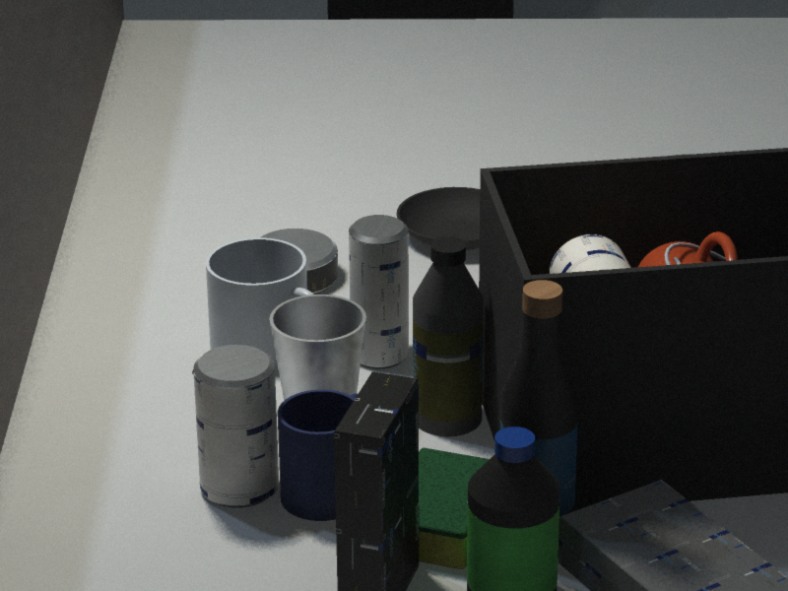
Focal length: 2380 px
The bottle seen at (x=448, y=343) and the bowl seen at (x=443, y=215) sit about 0.4 m from each other.
Looking at the mug seen at (x=309, y=451) and the bowl seen at (x=443, y=215), the one further back is the bowl.
In camera coordinates, the bottle seen at (x=448, y=343) has a depth of 2.0 m.
The camera sees the can seen at (x=236, y=426) at a depth of 1.9 m.
The Euclidean distance from the can seen at (x=236, y=426) to the point at (x=380, y=549) measures 0.2 m.
